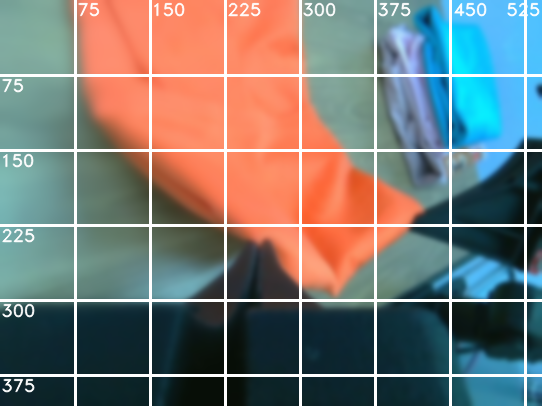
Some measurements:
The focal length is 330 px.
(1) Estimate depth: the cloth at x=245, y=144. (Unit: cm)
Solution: 30.4 centimetres
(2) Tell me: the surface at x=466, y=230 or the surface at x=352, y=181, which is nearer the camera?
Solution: the surface at x=466, y=230
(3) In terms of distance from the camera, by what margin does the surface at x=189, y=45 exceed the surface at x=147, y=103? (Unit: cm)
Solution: 4.3 centimetres
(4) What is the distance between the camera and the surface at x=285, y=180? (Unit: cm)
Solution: 31.3 centimetres
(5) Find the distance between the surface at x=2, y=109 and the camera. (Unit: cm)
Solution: 21.4 centimetres
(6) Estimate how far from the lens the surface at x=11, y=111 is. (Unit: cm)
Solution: 21.7 centimetres
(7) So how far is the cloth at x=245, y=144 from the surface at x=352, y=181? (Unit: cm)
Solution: 10.5 centimetres
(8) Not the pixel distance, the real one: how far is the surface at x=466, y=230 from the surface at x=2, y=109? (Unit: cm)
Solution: 35.0 centimetres
